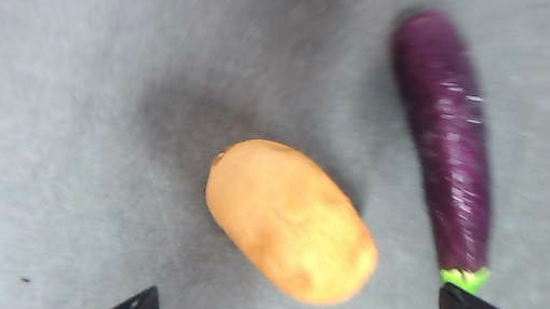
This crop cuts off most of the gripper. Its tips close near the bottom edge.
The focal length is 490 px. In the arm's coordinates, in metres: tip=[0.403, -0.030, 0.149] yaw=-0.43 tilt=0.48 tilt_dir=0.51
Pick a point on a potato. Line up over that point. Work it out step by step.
Potato: pixel (291, 219)
Going straight down, the gripper lands at: (226, 256)
Offset right in the image: about 0.020 m
Offset up in the image: about 0.020 m
Image right, in the arm's axes = (cos(yaw), sin(yaw)) = (cos(-0.43), sin(-0.43)) = (0.909, -0.417)
Image up, in the arm's axes = (-sin(yaw), cos(yaw)) = (0.417, 0.909)
Move = offset right * image right + offset up * image up = 0.020 * (0.909, -0.417) + 0.020 * (0.417, 0.909) = (0.027, 0.010) m
New position = tip + move = (0.403, -0.030) + (0.027, 0.010) = (0.430, -0.020) m
Length of the move = sqrt(0.027^2 + 0.010^2) = 0.029 m
Lined up already (within 0.02 m)? 0.029 >= 0.02, so no
